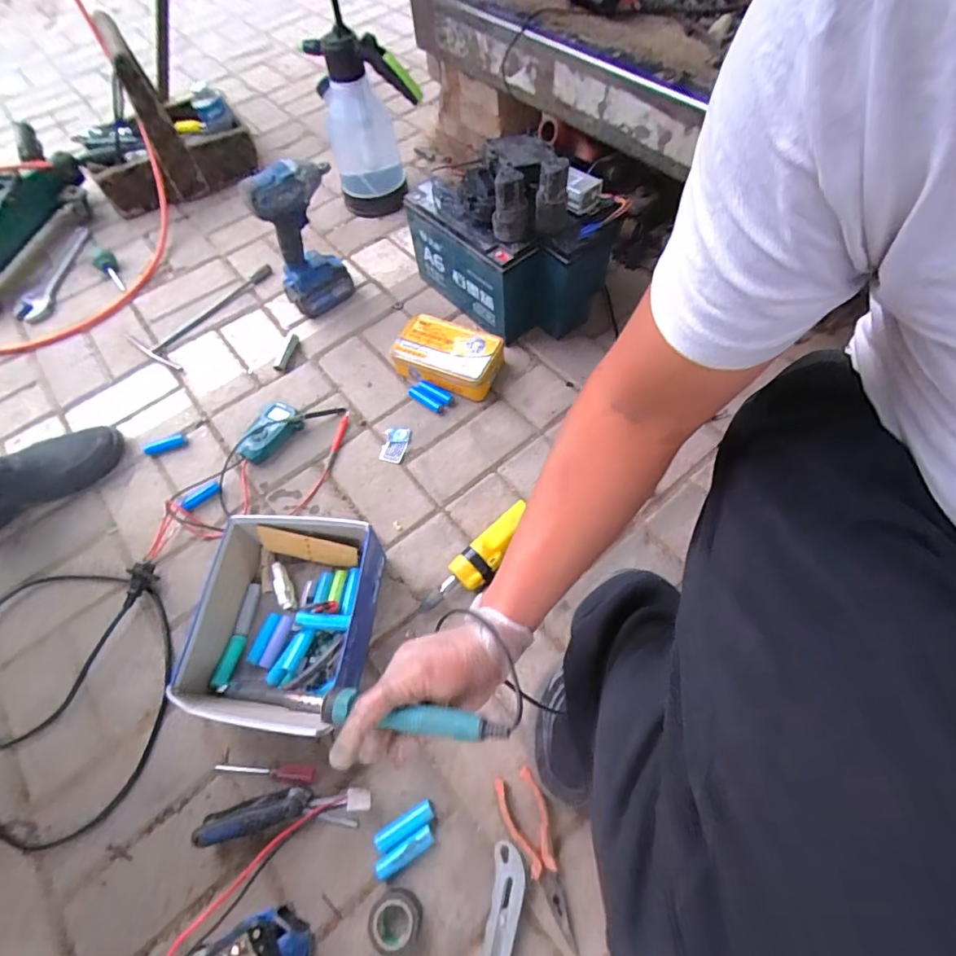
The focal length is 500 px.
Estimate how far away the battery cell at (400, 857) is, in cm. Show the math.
Opposite edges: (375, 876), (433, 832)
True size: about 7.7 cm
Apparent size = sqrt((433 - 375)^2 + (876 - 832)^2) = 73 px
Distance = focal length * true size / apparent size = 500 * 7.7 / 73 = 52.7 cm
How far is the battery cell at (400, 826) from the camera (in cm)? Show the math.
Opposite edges: (374, 846), (433, 806)
True size: about 7.7 cm
Apparent size = sqrt((433 - 374)^2 + (846 - 806)^2) = 71 px
Distance = focal length * true size / apparent size = 500 * 7.7 / 71 = 54.2 cm
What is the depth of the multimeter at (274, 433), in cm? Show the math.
Opposite edges: (240, 458), (296, 409)
True size: about 12.0 cm
Apparent size = sqrt((296 - 240)^2 + (458 - 409)^2) = 74 px
Distance = focal length * true size / apparent size = 500 * 12.0 / 74 = 81.1 cm
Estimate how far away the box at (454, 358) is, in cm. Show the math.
Opposite edges: (396, 338), (498, 372)
True size: about 18.0 cm
Apparent size = sqrt((498 - 396)^2 + (372 - 338)^2) = 108 px
Distance = focal length * true size / apparent size = 500 * 18.0 / 108 = 83.3 cm
